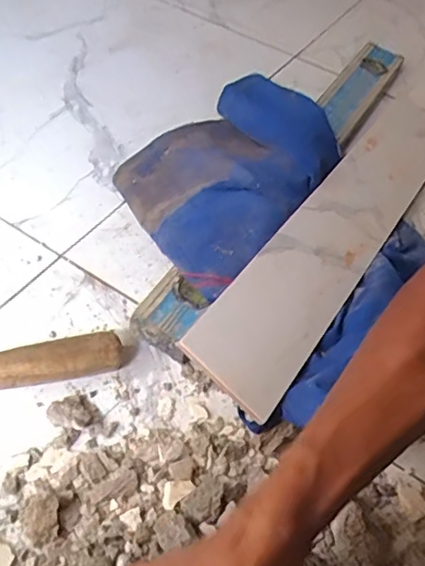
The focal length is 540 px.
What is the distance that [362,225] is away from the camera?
56.3 centimetres

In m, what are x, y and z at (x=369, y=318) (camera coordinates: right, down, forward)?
(0.135, 0.031, 0.471)

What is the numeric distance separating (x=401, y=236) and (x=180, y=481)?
34.3 cm

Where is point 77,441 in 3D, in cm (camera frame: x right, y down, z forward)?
(-10.6, 12.5, 42.7)

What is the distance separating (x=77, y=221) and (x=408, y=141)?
0.404m

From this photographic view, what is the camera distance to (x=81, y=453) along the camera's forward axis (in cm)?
41.7

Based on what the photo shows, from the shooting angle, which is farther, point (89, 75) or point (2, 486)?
point (89, 75)

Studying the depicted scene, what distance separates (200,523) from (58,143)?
1.500 feet

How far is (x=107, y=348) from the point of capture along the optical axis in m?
0.446

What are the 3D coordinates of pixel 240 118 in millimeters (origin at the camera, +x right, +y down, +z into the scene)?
(28, -166, 549)

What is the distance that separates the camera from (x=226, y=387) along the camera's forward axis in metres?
0.427

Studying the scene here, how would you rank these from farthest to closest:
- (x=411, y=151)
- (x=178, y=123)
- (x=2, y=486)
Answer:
(x=178, y=123), (x=411, y=151), (x=2, y=486)

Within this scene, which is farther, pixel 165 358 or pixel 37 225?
pixel 37 225

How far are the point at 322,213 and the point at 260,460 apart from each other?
253 mm

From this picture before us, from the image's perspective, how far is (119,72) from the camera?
2.447ft

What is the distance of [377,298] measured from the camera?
1.587 ft

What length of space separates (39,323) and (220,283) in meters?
0.167

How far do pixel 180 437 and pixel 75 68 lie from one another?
21.23 inches

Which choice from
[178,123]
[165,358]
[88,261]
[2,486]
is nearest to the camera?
[2,486]

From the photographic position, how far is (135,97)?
723 millimetres

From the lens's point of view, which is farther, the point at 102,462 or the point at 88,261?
the point at 88,261

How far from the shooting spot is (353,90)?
720 mm

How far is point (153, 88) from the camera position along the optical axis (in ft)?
2.409
